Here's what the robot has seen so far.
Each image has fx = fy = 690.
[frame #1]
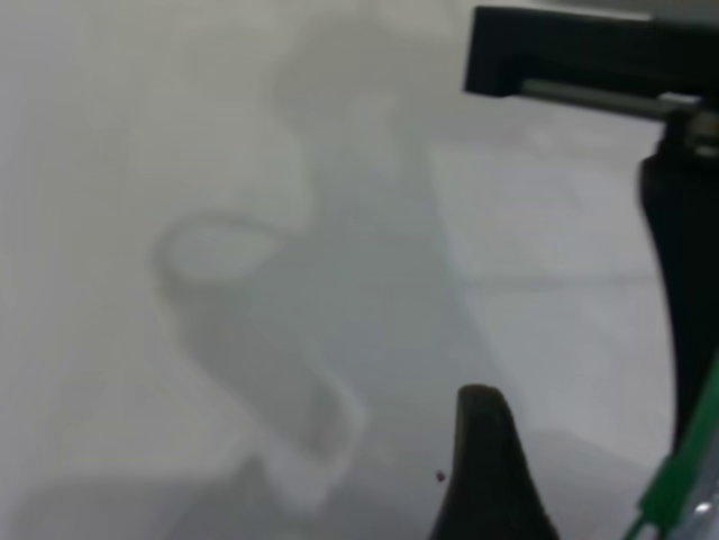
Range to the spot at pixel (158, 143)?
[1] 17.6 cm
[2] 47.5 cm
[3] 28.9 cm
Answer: 3
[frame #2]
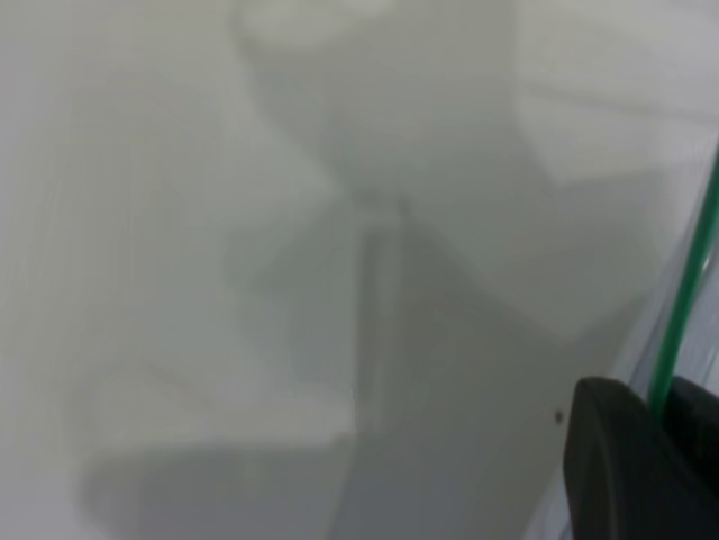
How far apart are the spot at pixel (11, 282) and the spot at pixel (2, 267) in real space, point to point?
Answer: 0.6 cm.
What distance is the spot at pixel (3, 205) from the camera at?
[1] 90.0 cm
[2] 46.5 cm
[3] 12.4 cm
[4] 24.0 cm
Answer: 4
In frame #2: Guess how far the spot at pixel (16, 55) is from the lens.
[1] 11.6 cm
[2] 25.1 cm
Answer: 2
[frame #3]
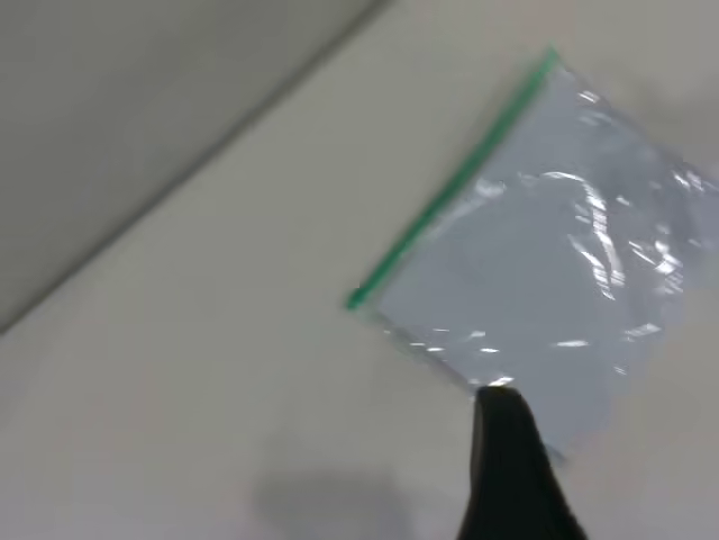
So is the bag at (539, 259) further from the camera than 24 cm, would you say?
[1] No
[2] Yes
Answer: 2
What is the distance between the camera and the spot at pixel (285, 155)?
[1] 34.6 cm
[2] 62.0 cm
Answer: 2
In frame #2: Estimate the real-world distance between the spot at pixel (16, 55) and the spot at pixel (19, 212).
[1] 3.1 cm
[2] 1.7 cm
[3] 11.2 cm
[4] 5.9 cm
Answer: 4
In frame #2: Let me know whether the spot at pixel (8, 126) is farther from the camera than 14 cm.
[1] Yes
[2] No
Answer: 1
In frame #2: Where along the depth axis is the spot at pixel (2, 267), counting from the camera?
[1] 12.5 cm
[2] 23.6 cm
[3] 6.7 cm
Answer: 2
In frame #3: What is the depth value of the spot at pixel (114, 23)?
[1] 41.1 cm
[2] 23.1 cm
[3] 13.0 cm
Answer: 1
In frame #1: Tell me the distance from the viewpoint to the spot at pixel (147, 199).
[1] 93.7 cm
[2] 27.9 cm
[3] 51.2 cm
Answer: 2
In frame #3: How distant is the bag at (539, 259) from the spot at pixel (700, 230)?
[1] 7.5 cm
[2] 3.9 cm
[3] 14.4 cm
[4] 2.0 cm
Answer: 3
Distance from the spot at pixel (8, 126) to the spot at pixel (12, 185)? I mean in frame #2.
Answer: 2.2 cm.
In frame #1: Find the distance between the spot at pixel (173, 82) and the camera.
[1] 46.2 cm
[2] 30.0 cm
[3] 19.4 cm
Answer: 2
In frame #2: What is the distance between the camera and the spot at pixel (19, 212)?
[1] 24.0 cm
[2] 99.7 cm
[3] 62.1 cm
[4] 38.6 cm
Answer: 1
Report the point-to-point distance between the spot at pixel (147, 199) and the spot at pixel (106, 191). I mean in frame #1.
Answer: 1.6 cm.
